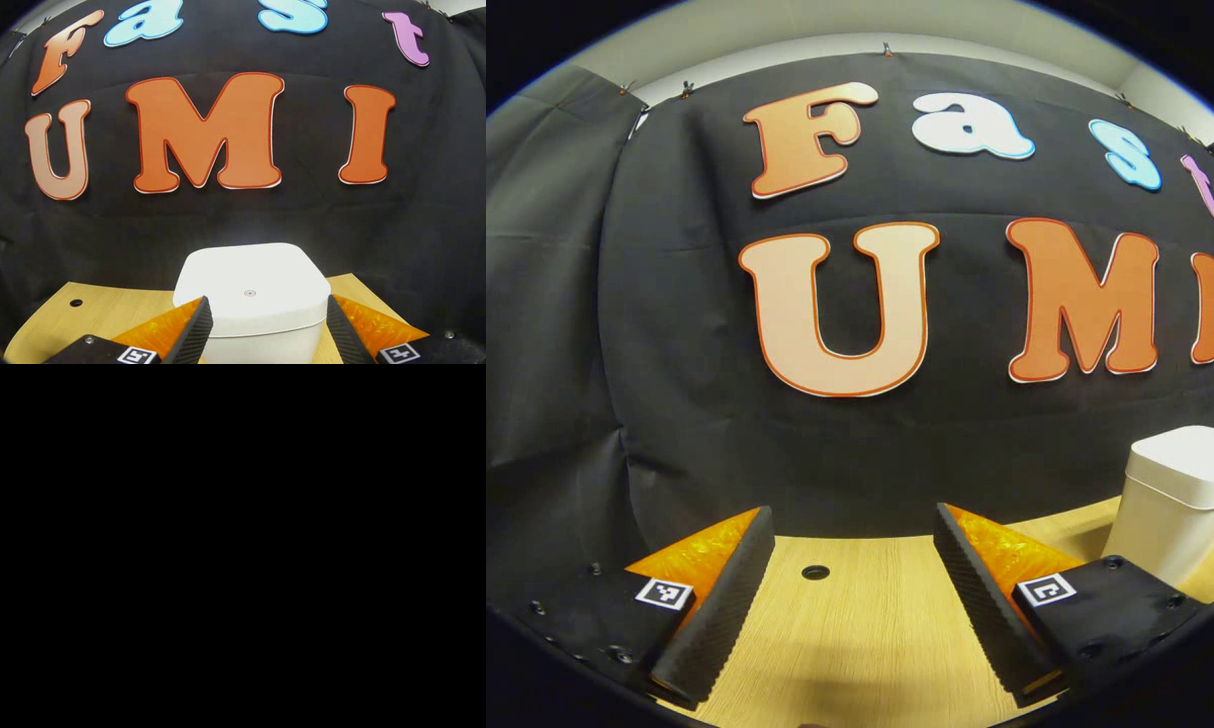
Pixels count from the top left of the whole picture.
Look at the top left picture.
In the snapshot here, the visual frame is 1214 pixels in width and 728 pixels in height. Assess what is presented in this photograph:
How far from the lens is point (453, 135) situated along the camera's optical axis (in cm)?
49.1

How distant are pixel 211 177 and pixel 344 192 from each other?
0.344 m

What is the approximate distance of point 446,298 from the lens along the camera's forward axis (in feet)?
1.474

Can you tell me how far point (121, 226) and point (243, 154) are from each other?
0.382 meters

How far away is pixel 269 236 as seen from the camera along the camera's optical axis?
1.856 feet

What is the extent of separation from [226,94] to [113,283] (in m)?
0.669

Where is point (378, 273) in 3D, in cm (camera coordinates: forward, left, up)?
(62.7, -46.5, -35.0)

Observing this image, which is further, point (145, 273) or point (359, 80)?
point (145, 273)

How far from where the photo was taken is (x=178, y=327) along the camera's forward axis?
93mm

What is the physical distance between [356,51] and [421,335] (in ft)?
2.211

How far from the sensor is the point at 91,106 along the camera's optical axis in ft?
1.461

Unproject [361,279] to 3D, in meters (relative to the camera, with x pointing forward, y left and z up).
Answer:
(0.637, -0.403, -0.377)

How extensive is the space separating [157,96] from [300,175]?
1.300ft

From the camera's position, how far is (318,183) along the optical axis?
54.3 cm

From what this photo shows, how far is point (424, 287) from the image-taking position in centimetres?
52.2

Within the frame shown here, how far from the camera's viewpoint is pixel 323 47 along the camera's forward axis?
461mm

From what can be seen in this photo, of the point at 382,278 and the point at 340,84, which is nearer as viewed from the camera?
the point at 340,84

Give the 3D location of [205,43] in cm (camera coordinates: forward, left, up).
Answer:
(44.1, 9.7, 37.7)

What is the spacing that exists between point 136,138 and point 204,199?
0.230 m

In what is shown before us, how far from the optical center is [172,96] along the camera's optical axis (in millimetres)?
463
